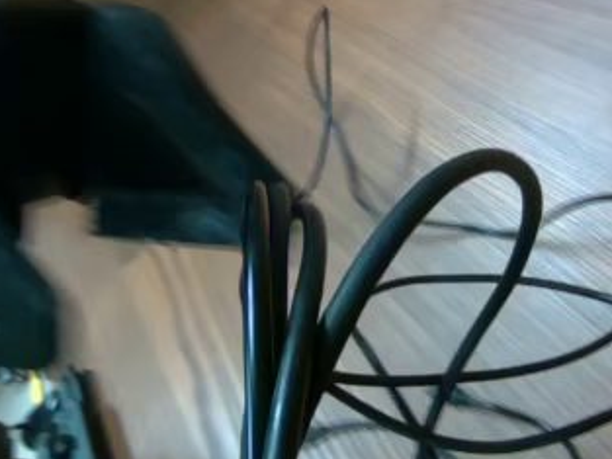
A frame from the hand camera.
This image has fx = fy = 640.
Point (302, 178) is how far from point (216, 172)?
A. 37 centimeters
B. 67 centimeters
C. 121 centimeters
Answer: A
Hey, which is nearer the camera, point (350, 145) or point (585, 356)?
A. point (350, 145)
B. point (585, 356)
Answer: B
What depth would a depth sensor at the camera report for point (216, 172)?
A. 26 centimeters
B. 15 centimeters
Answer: B
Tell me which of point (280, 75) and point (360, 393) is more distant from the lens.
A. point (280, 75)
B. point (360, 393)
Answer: A
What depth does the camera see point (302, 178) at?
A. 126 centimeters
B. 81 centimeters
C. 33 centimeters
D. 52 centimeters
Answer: D
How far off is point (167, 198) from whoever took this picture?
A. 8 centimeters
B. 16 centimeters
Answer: B
